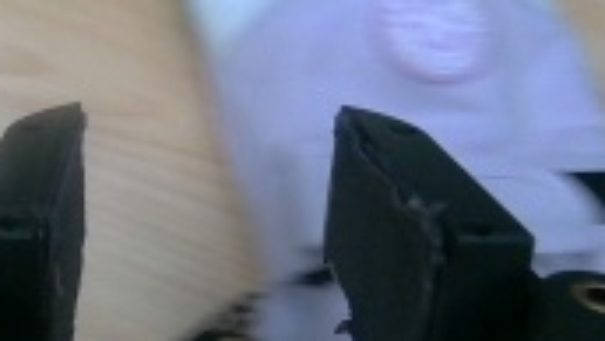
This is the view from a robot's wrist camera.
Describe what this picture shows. A blurry close-up shows black gripper jaws above a light wooden surface with a pale, whitish-purple item that has a pinkish round patch on it.
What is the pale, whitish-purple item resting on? A light wooden surface
How far away does pixel (378, 318) sit from the point where this was shot? Answer in a sentence. The depth of pixel (378, 318) is 3.7 inches.
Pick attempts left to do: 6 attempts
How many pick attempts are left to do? There are 6 attempts left to do.
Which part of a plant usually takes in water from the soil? The roots
What depth would a depth sensor at the camera report for the spot near (371, 15)? Answer in a sentence. The spot near (371, 15) lies at roughly 7.7 inches from the camera.
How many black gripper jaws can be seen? There are two black gripper jaws.
